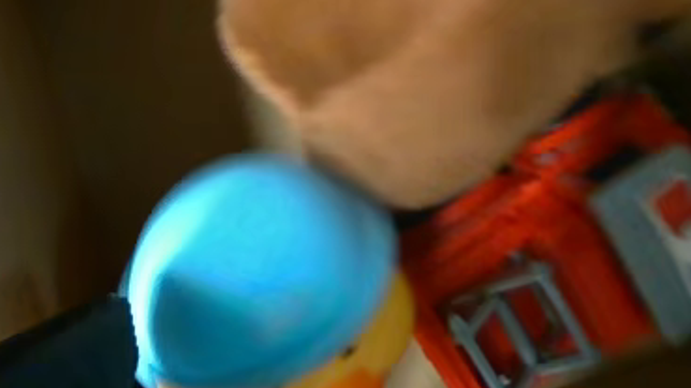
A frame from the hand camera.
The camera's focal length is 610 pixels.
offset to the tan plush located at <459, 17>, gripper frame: right by 0.8 centimeters, then up by 4.3 centimeters, then forward by 3.7 centimeters
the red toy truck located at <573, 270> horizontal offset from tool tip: right by 3.4 centimeters
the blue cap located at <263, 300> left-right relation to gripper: left
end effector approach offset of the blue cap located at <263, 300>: 1.9 centimeters
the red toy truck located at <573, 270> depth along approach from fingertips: 3.4 centimeters
